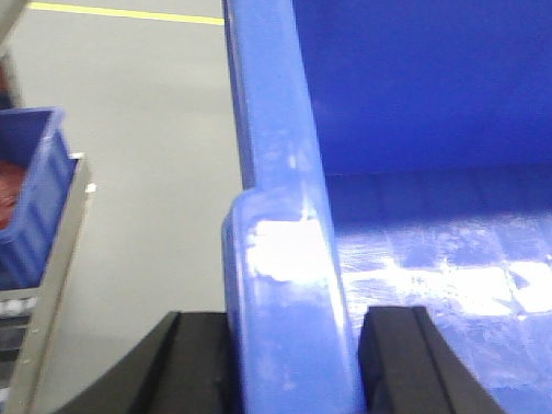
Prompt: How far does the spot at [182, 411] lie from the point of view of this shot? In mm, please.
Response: Estimated at 84 millimeters.

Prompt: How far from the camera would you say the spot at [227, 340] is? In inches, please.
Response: I'd say 4.1 inches.

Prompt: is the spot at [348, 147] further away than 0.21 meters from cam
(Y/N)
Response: Y.

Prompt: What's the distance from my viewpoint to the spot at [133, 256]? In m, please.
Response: It's roughly 1.053 meters from the lens.

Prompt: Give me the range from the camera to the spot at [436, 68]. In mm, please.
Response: 250 millimeters from the camera.

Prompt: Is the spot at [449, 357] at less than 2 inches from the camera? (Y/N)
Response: N.

